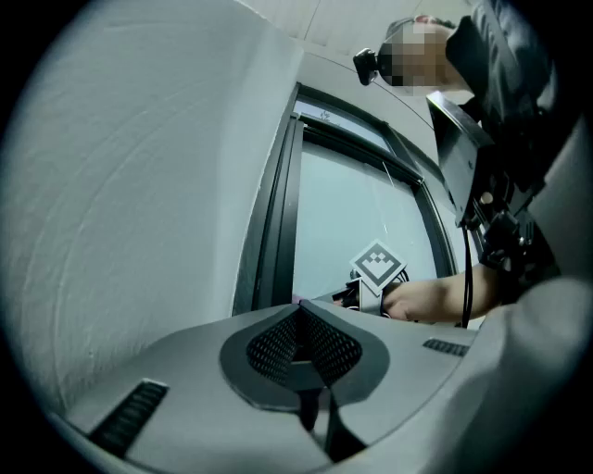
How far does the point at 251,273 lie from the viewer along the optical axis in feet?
0.779

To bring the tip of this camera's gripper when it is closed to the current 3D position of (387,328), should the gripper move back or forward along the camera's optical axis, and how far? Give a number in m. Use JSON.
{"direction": "back", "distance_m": 0.049}

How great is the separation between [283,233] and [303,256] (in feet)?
0.303

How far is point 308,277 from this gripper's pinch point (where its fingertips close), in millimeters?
241

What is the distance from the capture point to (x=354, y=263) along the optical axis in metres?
0.203

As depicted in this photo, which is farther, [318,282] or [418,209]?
[418,209]

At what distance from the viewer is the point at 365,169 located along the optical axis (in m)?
0.634

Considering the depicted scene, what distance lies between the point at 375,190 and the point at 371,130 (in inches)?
36.32

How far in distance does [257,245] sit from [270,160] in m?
0.245

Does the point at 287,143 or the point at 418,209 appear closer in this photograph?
the point at 287,143

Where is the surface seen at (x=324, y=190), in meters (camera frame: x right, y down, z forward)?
(0.097, -0.167, 0.485)

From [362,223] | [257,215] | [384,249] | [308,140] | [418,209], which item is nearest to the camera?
[384,249]

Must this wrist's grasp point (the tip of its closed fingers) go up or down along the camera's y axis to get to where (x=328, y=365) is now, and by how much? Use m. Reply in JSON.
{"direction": "down", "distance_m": 0.030}

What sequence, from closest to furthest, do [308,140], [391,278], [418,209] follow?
[391,278] → [308,140] → [418,209]

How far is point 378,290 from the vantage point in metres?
0.168

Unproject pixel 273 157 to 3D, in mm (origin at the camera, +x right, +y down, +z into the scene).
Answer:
(-68, -222, 362)

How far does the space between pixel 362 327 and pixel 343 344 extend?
15 mm

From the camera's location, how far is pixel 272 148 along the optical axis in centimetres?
37.5

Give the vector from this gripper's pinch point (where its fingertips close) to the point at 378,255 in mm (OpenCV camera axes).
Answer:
(114, -23, 84)

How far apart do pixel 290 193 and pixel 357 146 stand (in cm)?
50.2

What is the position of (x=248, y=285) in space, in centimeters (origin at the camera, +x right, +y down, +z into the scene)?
(-8.5, 8.6, 22.9)

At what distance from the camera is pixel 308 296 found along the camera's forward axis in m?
0.324

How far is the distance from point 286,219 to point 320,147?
19.17 inches

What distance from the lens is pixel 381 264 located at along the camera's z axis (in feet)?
0.609

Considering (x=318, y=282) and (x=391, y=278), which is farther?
(x=318, y=282)

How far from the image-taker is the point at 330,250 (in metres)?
0.395

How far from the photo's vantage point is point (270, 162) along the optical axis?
0.349 meters
